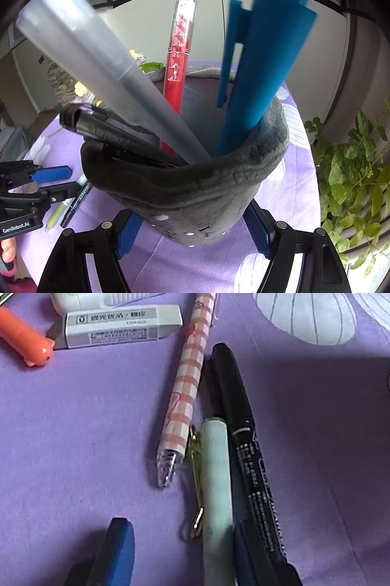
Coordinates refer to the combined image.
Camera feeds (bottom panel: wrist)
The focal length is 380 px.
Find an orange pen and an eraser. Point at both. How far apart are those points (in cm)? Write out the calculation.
Orange pen: at (19, 334), depth: about 16.1 cm
Eraser: at (121, 327), depth: about 16.7 cm
Offset in the image plane: about 4.9 cm
Depth offset = 16.7 - 16.1 = 0.6 cm
Distance = sqrt(offset in the image plane^2 + depth offset^2) = sqrt(4.9^2 + 0.6^2) = 4.9 cm
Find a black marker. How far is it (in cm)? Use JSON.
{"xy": [250, 452], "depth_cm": 13.8}
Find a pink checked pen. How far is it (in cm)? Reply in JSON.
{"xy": [191, 365], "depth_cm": 15.8}
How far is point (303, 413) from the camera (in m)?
0.159
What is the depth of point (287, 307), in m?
0.197
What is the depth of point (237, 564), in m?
0.109
